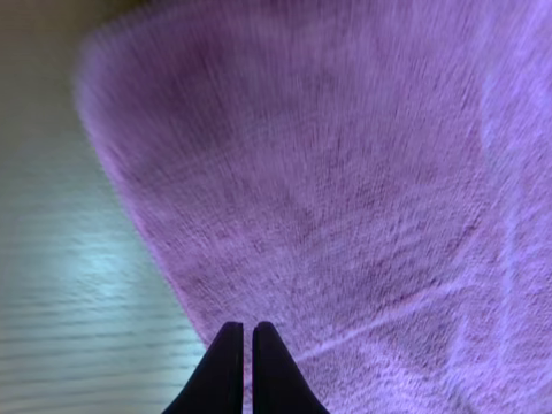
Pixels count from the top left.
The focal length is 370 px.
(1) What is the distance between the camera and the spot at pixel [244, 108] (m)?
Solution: Depth: 0.142 m.
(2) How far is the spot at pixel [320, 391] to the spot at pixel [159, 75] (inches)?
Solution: Around 6.7 in, point to point.
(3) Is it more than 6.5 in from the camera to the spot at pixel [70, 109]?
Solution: No.
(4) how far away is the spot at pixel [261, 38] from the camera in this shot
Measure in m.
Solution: Close to 0.137 m.
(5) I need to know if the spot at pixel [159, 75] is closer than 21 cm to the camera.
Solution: Yes.
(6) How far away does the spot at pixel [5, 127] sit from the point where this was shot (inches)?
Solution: Somewhere near 4.8 in.
